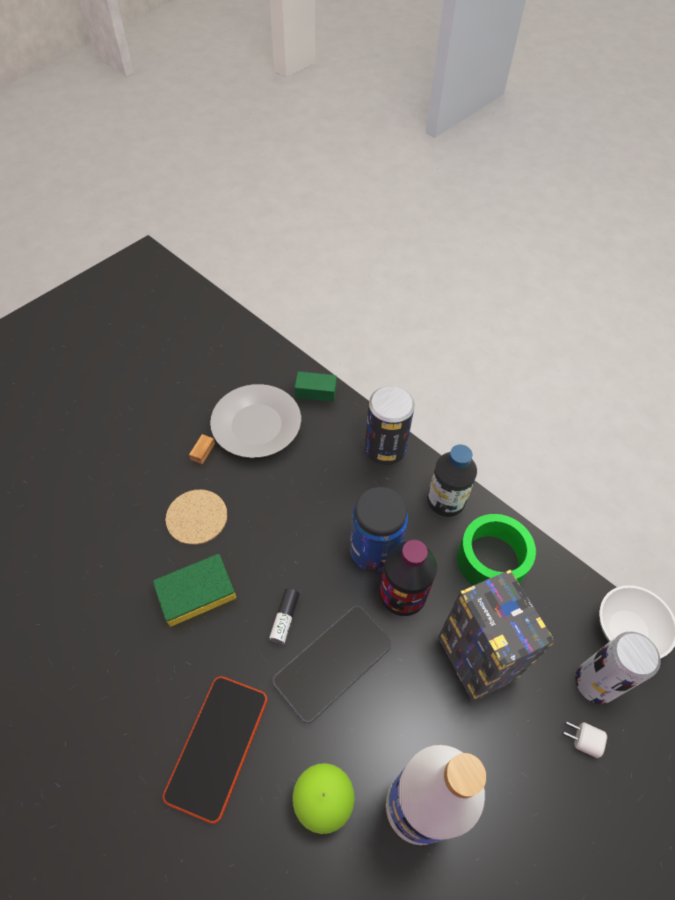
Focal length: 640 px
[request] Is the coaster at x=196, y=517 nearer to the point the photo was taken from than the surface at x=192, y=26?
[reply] yes
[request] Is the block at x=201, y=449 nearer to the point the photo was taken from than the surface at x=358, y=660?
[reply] no
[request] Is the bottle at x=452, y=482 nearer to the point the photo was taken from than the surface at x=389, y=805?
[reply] no
